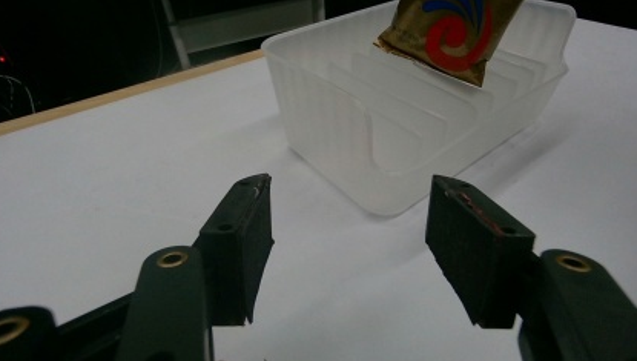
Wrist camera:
Does this frame include the packet? Reply YES or NO.
=> YES
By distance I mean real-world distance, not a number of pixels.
So how far is pixel (416, 186) from pixel (293, 48)? Answer in a sentence.
=> It comes to 5.6 in.
Can the camera see the container right now? Reply YES or NO.
=> YES
Work out how far pixel (479, 228) is from pixel (138, 268). Answer in a sentence.
=> They're about 8.5 in apart.
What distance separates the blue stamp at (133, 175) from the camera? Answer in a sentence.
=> The camera can't see the blue stamp from here.
